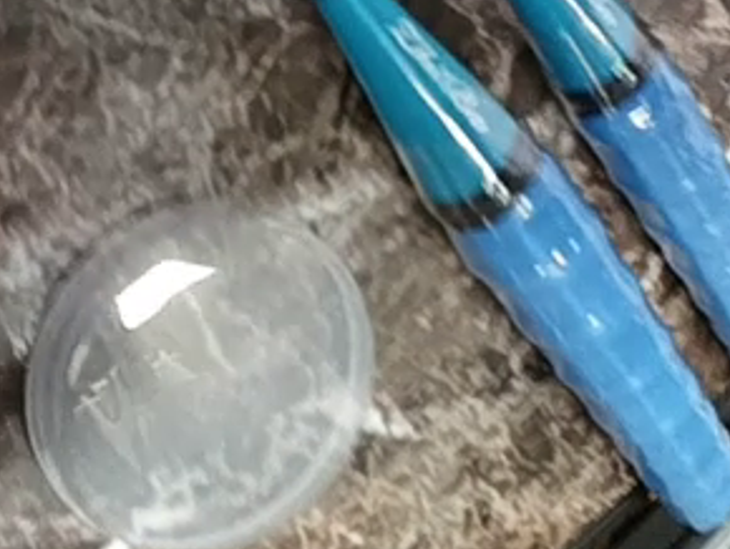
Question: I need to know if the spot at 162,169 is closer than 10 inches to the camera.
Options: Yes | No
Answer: Yes

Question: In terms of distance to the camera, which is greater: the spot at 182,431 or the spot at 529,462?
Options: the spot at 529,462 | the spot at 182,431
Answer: the spot at 529,462

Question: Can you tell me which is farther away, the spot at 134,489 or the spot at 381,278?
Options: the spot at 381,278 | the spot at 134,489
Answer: the spot at 381,278

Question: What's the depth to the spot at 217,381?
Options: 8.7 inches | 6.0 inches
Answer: 6.0 inches

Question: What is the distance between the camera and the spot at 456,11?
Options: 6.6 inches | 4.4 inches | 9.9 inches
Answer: 6.6 inches

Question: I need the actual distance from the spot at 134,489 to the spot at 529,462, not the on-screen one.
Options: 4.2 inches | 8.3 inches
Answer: 4.2 inches

